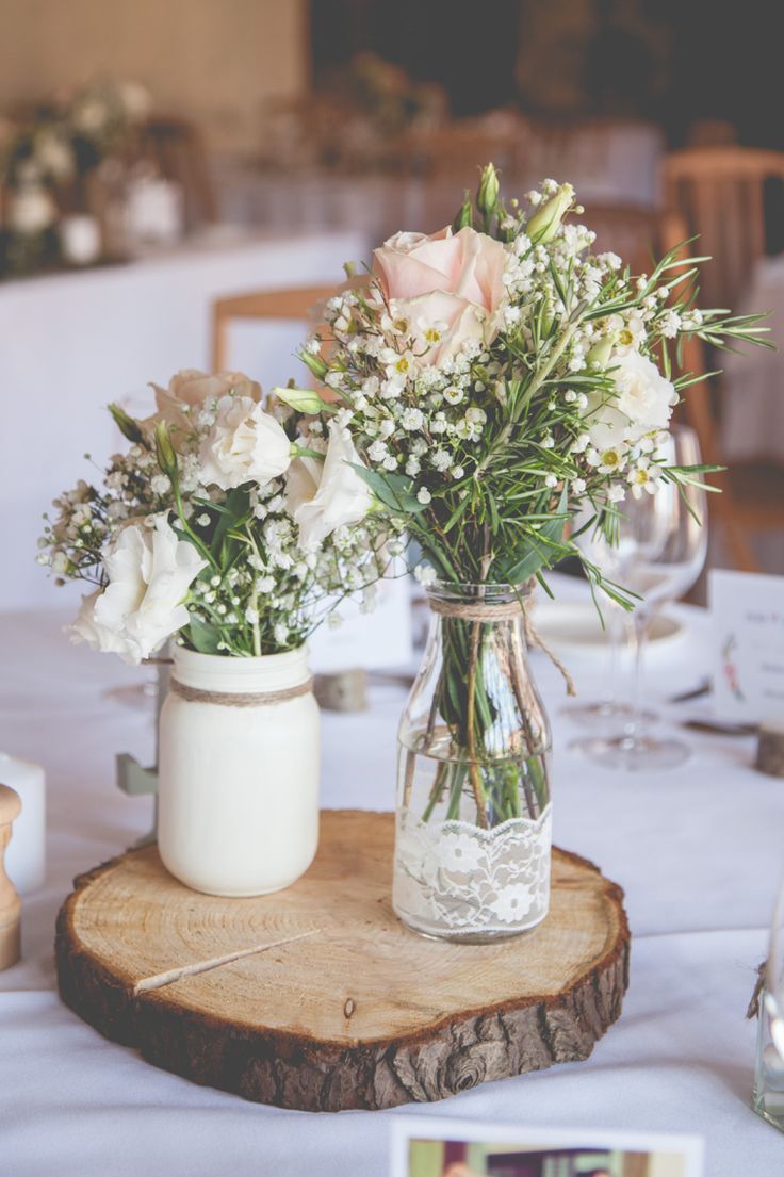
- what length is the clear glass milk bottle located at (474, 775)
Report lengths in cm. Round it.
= 18
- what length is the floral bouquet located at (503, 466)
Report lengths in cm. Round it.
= 36
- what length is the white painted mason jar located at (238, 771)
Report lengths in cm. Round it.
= 12
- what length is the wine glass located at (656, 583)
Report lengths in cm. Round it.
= 24
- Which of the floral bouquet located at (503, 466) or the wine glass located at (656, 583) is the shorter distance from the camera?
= floral bouquet
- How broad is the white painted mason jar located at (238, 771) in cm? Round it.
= 8
